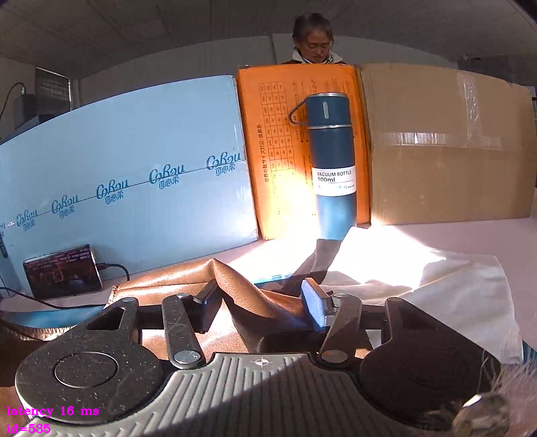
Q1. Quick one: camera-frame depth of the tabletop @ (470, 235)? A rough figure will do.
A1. Close to 0.31 m.

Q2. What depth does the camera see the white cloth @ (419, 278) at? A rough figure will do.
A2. That's 0.21 m.

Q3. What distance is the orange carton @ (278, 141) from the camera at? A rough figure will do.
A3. 0.38 m or so.

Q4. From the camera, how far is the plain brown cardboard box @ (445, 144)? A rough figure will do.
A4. I'd say 0.32 m.

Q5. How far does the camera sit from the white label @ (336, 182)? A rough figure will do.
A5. 0.33 m.

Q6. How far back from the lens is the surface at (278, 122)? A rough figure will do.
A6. 0.37 m, roughly.

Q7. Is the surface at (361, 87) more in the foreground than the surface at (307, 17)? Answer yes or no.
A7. Yes.

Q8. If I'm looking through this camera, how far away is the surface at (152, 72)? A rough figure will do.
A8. About 3.15 m from the camera.

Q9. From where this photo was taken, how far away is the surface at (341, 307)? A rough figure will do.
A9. It's 0.08 m away.

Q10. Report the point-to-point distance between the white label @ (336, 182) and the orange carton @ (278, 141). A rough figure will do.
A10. That's roughly 0.11 m.

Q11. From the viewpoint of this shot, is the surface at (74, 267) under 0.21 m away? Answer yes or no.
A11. No.

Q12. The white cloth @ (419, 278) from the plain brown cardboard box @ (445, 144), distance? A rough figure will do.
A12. Close to 0.26 m.

